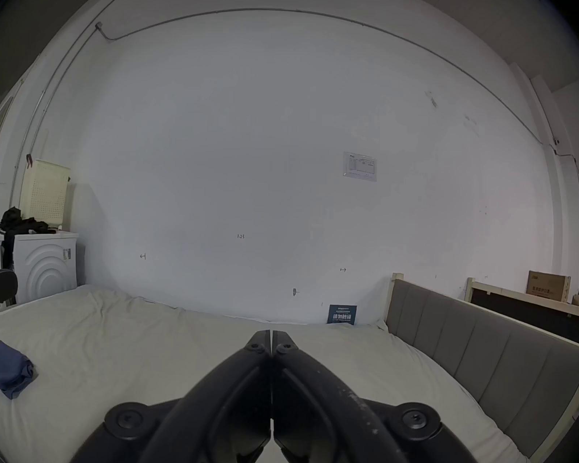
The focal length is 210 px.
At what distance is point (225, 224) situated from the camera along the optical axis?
3.753ft

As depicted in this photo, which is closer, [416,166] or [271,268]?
[271,268]

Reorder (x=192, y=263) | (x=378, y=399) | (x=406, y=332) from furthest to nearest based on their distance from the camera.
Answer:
(x=192, y=263)
(x=406, y=332)
(x=378, y=399)

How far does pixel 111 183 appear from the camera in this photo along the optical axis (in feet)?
3.590

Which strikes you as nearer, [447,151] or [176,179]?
[176,179]

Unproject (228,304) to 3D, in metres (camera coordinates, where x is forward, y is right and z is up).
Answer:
(1.124, -0.355, -0.428)

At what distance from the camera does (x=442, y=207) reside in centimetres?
125.9

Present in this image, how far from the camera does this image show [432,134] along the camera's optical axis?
4.206 ft

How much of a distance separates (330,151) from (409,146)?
24.66 inches

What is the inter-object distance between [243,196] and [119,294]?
39.60 inches

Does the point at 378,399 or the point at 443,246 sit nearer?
the point at 378,399

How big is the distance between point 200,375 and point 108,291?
3.230ft

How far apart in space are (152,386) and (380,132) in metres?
1.745

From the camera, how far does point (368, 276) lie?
119.9cm

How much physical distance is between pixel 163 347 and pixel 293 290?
756mm

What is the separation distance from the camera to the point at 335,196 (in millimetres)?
1203

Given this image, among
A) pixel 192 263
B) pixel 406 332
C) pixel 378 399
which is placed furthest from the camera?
pixel 192 263

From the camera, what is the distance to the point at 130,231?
1.095m

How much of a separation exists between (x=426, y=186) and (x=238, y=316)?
152.8 cm

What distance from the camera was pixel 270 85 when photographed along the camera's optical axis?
119.3 centimetres

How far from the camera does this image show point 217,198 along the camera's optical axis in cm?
114.5

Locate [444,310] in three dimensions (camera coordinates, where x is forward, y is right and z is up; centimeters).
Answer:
(65.4, 64.1, -30.7)

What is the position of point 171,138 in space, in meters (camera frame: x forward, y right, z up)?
(1.132, -0.768, 0.627)
